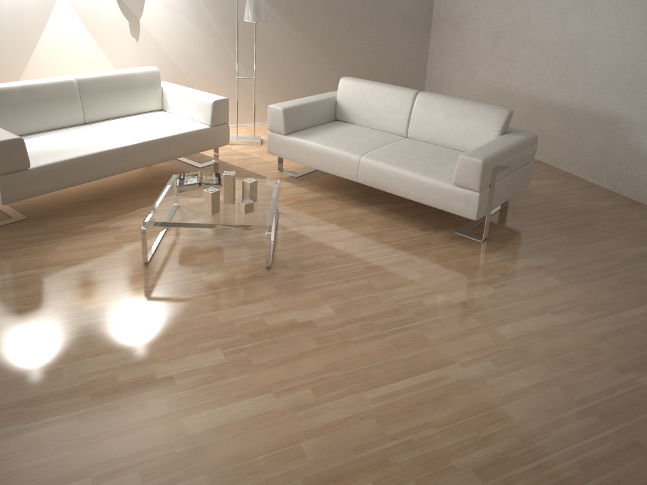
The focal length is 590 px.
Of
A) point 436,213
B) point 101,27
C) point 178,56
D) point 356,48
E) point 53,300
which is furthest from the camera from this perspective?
point 356,48

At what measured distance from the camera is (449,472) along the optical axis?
2.16 m

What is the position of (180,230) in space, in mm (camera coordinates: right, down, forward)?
(-888, -81, 3710)

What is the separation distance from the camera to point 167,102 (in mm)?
4736

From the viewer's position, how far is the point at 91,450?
2.16 metres

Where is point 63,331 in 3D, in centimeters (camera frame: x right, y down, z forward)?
(-117, 39, 275)

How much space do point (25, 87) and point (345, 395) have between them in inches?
121

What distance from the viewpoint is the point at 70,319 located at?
2.83m

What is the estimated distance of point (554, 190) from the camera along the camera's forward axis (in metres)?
4.65

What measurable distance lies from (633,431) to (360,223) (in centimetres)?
199

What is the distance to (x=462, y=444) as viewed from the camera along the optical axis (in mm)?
2274

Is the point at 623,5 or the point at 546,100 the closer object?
the point at 623,5

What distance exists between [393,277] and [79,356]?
1.62 m

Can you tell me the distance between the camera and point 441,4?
242 inches

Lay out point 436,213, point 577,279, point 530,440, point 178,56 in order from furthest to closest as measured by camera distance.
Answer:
point 178,56 > point 436,213 > point 577,279 > point 530,440

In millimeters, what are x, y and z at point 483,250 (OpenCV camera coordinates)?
(983, 44, 3667)

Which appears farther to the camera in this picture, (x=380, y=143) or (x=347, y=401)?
(x=380, y=143)

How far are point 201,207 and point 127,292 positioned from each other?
2.14 feet

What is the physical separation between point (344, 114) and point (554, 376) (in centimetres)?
273

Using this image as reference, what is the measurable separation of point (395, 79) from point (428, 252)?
11.2 ft

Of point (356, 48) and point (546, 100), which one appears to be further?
point (356, 48)

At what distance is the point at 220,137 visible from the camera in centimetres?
458

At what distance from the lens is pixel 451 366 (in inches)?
105
